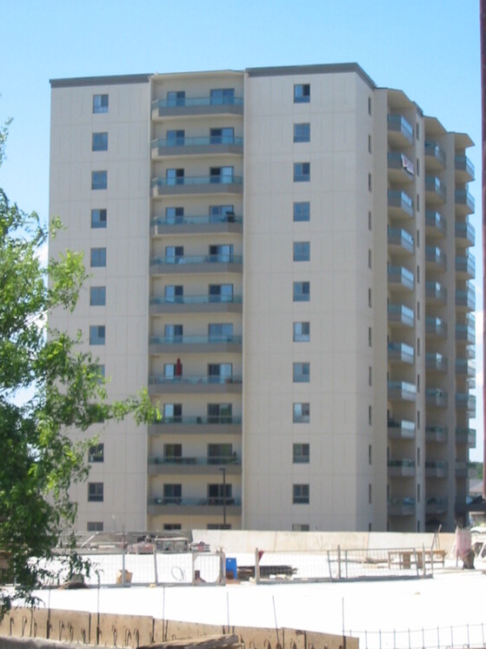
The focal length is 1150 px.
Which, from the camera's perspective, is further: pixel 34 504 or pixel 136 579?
pixel 136 579

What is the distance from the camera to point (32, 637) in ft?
98.8

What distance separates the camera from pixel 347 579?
43312mm

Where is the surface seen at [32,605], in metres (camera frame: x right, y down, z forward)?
(-3.90, 5.21, 21.26)

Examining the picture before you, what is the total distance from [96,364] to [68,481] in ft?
8.62

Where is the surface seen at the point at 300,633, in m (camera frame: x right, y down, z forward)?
(1.25, 6.72, 24.88)

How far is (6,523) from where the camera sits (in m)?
20.3

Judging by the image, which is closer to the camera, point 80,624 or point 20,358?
point 20,358

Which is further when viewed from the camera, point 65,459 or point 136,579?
point 136,579

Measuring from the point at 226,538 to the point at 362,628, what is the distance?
3704cm

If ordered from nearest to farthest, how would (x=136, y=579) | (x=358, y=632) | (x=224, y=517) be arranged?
(x=358, y=632)
(x=136, y=579)
(x=224, y=517)

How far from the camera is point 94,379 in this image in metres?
22.6

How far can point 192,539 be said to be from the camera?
65.9m

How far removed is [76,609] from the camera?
33408 millimetres

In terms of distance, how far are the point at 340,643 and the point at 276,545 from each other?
38.1 metres

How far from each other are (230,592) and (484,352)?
3178 centimetres

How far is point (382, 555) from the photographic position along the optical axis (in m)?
55.7

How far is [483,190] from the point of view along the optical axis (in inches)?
2650

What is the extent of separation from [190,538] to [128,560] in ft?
52.6

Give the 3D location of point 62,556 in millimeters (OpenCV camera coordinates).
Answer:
(-3558, 4559, 22571)

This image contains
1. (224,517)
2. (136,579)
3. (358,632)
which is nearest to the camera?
(358,632)

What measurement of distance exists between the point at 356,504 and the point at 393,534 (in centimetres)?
1907

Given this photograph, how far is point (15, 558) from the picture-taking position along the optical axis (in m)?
20.5
